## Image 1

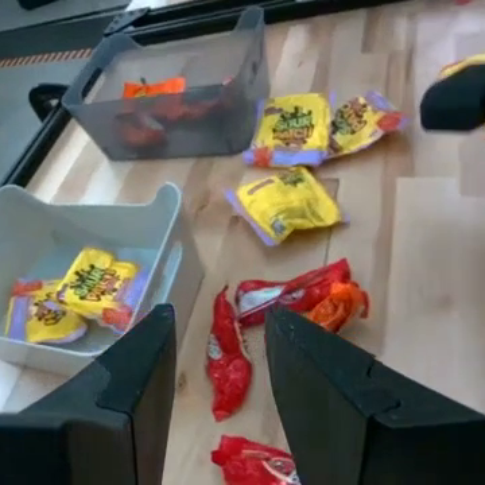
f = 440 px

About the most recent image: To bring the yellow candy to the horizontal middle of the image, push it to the right.
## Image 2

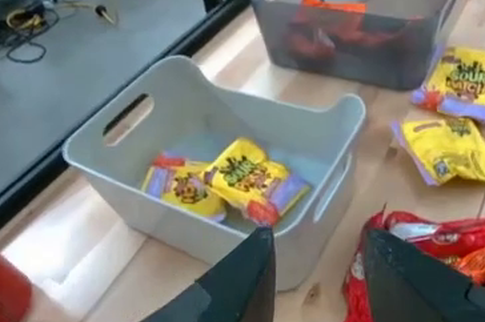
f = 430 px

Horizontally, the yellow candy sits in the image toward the right.
